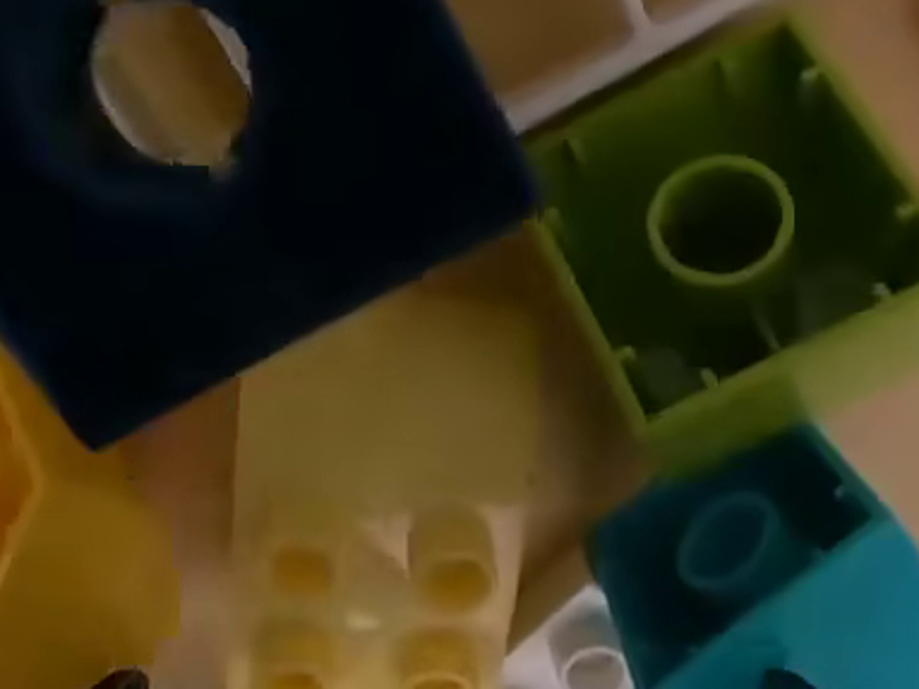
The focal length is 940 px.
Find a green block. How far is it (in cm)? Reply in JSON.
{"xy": [754, 267], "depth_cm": 8.6}
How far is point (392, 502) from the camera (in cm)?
10.1
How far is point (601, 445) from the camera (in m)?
0.12
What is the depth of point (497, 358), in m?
0.10
